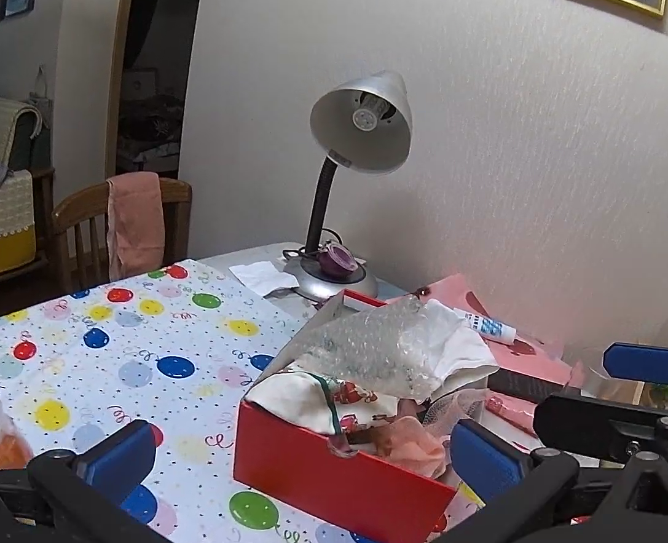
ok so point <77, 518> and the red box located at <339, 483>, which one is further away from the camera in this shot Probably the red box located at <339, 483>.
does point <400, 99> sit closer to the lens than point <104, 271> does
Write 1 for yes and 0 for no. 1
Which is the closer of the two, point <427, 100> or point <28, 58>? Point <427, 100> is in front.
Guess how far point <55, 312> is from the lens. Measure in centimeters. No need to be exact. 60 cm from the camera.
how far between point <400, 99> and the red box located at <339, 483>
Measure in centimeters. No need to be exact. I'd say 46 cm.
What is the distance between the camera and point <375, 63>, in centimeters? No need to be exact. I'd estimate 86 cm.
